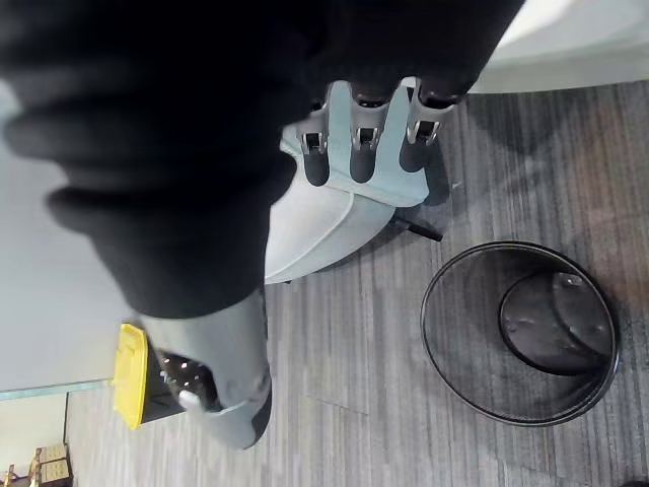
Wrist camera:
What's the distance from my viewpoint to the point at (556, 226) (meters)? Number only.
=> 0.553
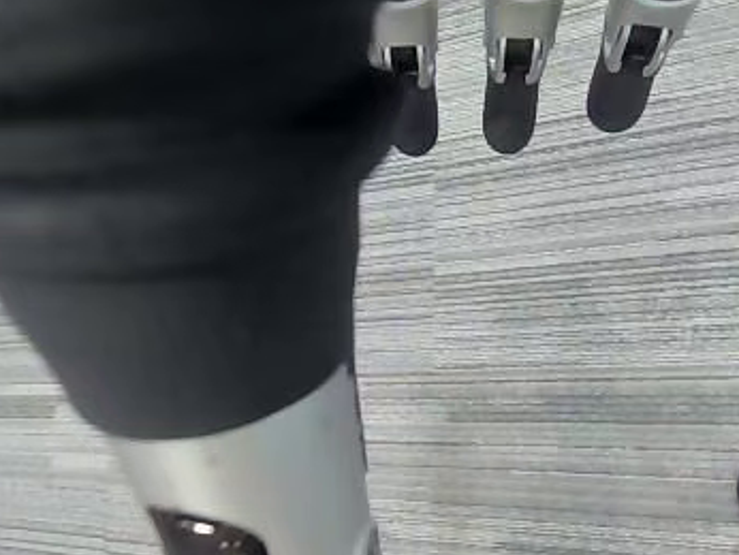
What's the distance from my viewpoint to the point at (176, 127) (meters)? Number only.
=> 0.050
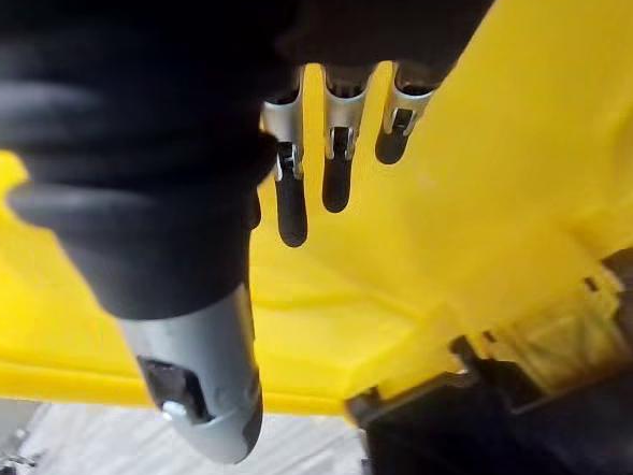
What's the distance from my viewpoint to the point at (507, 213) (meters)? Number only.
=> 0.237
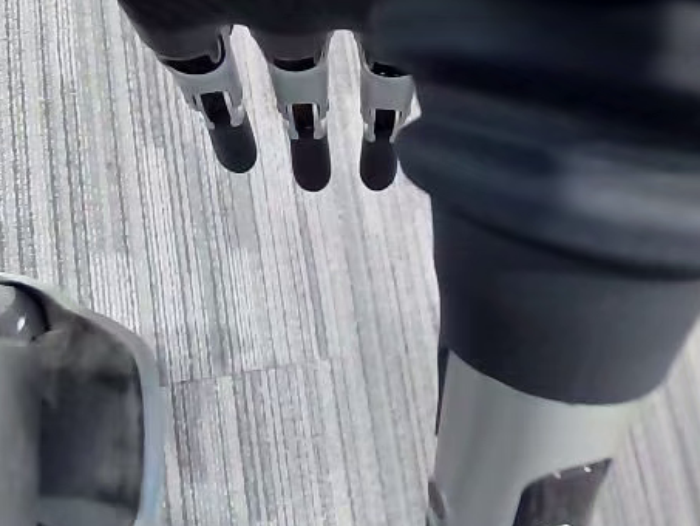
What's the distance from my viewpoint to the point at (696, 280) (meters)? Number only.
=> 0.056
